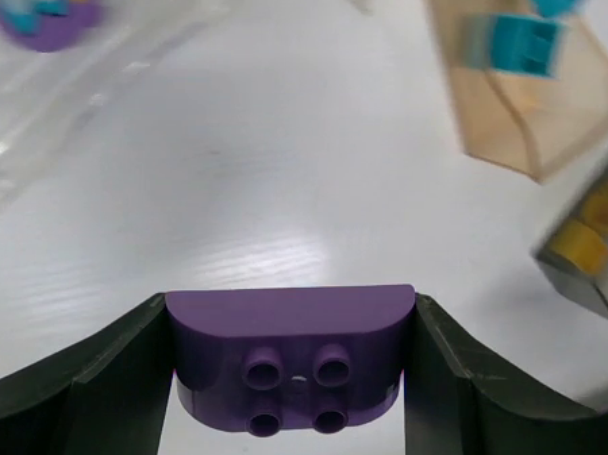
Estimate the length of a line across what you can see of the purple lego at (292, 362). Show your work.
Actual size ~ 3.4 cm
Edges: (290, 290), (295, 429)
Size in the image = sqrt((295 - 290)**2 + (429 - 290)**2) = 139 px
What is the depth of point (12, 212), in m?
0.26
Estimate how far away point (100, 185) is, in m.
0.27
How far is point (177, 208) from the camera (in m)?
0.29
